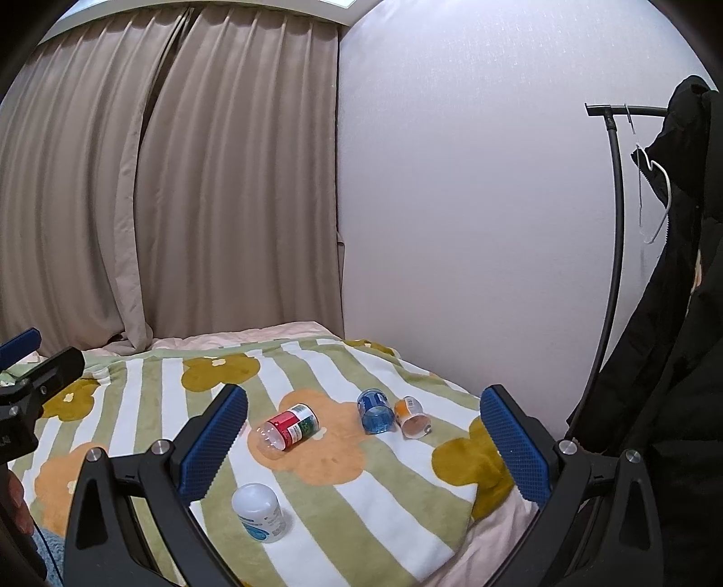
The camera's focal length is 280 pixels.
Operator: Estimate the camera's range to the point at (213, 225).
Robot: about 43.3 in
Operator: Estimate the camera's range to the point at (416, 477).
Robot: about 15.2 in
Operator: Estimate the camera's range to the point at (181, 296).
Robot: about 43.4 in
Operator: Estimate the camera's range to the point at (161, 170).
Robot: about 36.3 in
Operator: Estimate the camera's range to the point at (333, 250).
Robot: about 54.3 in
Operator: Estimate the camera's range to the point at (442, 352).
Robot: about 36.2 in
